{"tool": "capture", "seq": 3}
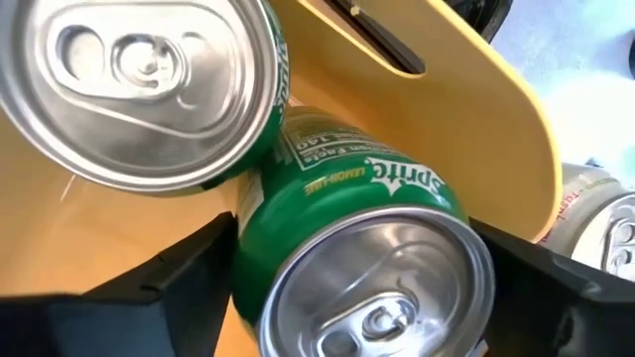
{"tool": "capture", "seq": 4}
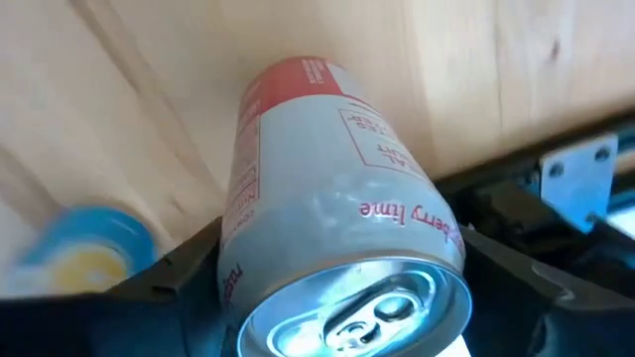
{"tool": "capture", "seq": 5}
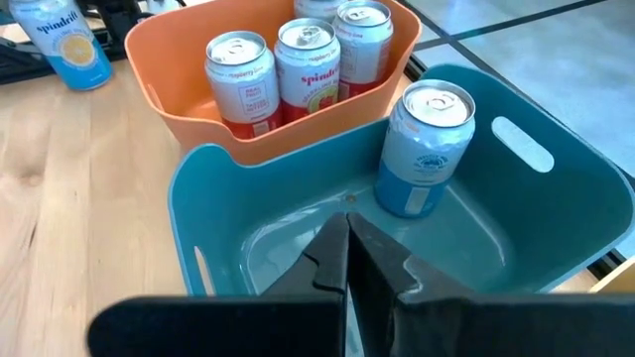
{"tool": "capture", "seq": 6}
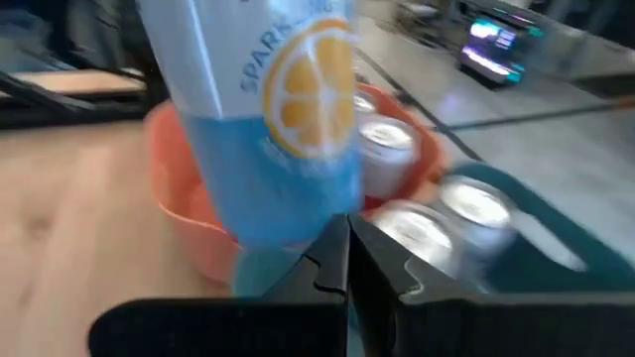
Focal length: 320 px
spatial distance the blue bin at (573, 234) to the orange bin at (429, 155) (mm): 142
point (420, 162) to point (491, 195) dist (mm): 86
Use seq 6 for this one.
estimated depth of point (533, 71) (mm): 3125
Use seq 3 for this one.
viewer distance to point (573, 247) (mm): 116
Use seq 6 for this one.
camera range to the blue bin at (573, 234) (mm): 268
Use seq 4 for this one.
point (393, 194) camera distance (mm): 72
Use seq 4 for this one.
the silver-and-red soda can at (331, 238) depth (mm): 66
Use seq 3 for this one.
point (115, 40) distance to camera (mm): 69
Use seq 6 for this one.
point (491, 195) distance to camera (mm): 278
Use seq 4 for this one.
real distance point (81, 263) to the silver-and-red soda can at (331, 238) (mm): 167
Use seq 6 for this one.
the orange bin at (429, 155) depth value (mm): 342
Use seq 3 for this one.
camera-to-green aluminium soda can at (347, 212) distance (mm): 70
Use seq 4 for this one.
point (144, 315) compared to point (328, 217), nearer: point (144, 315)
